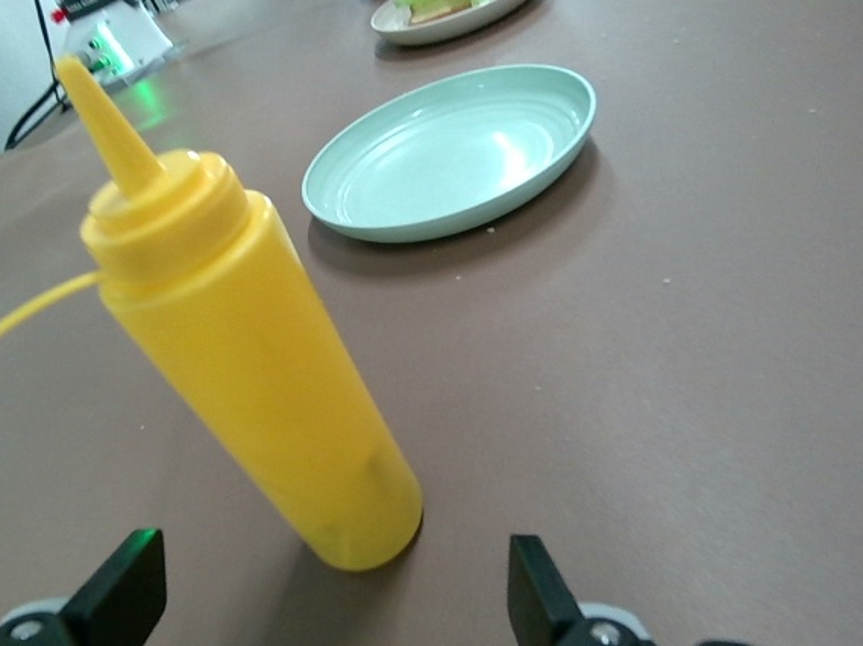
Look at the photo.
1. Scanning this image right to left, as in Arabic, would you reach the bottle at (207, 285) after or before the centre?
1: before 2: after
2
2. Does the left half of the photo contain more or less of the bottle at (207, 285) than the right half?
1: less 2: more
2
